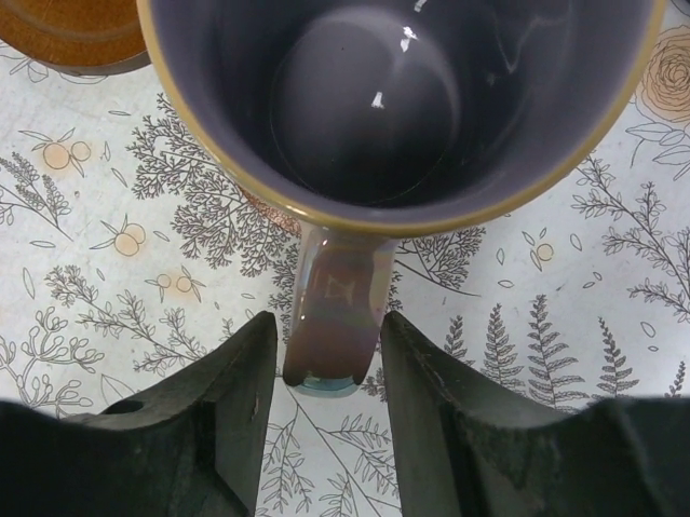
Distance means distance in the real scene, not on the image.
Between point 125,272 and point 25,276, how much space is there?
0.147 ft

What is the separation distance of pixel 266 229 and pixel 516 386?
0.432ft

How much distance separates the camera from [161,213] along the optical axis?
0.199 meters

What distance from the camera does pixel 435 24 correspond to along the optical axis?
0.182 metres

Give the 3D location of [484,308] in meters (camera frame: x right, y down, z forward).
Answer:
(0.061, 0.022, 0.207)

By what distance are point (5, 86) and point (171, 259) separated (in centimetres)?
10.1

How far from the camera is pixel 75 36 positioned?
186mm

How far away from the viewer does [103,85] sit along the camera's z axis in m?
0.194

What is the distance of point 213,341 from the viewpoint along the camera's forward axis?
0.204 m

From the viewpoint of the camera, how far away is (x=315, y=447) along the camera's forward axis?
210 mm

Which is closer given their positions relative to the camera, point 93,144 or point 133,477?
point 133,477

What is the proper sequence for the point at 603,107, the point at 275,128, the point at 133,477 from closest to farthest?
the point at 133,477, the point at 603,107, the point at 275,128

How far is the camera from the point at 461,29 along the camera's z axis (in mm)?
172

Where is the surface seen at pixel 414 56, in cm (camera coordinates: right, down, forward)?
(2.8, -8.1, 18.9)

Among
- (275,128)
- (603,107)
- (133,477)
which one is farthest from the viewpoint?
(275,128)

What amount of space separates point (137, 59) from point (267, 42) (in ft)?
0.188

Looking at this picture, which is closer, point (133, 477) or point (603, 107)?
point (133, 477)

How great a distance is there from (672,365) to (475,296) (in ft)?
0.312

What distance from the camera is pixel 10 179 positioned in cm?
19.6

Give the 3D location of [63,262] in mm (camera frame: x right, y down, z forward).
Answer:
(-123, 2, 199)

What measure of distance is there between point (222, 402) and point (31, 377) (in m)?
0.175

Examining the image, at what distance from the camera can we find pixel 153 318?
0.203m
